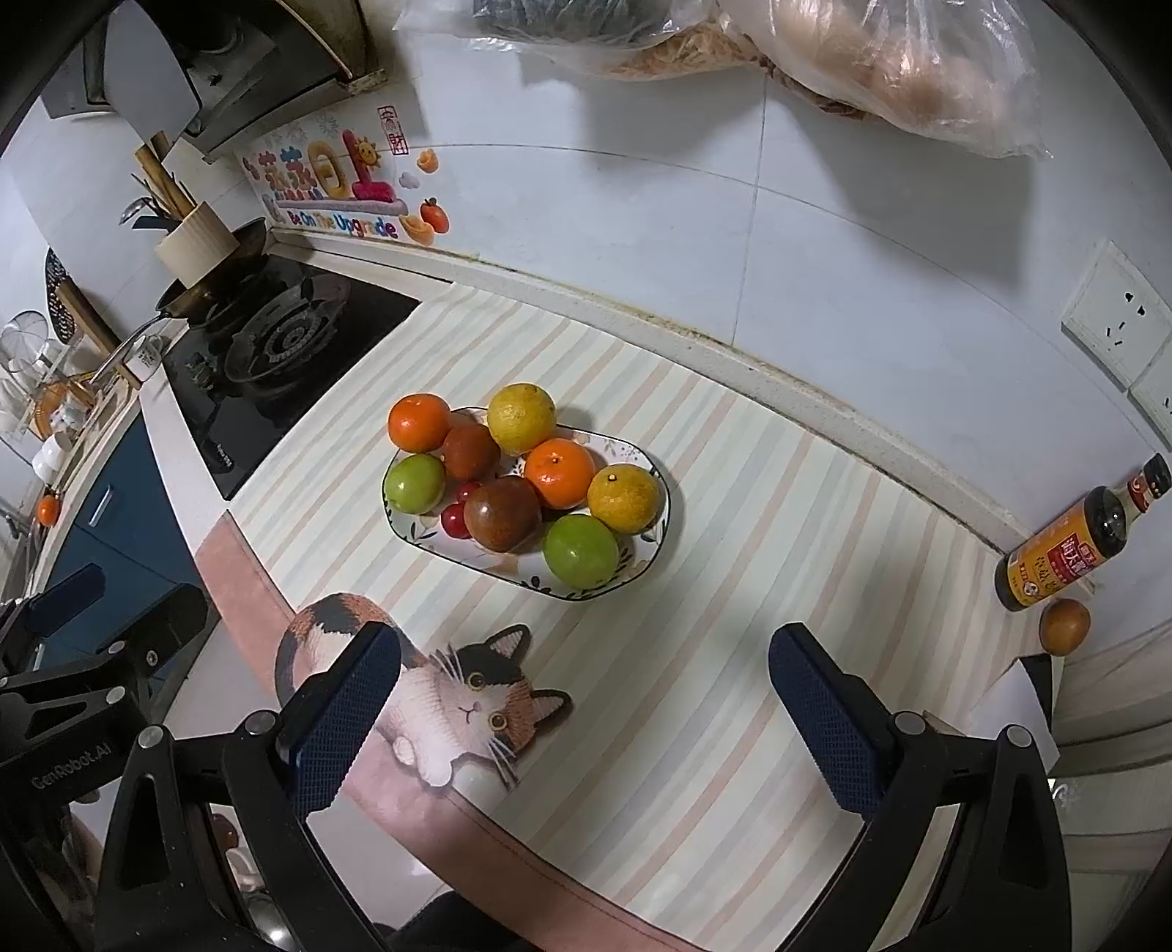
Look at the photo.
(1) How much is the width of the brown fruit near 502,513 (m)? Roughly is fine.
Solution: roughly 0.06 m
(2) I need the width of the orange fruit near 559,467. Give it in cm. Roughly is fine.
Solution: roughly 5 cm
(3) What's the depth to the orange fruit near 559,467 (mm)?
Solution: roughly 376 mm
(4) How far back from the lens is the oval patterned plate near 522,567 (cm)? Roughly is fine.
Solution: roughly 38 cm
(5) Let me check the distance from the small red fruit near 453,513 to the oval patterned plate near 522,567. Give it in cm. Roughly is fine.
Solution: roughly 8 cm
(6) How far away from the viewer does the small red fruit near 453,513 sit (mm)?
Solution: roughly 389 mm
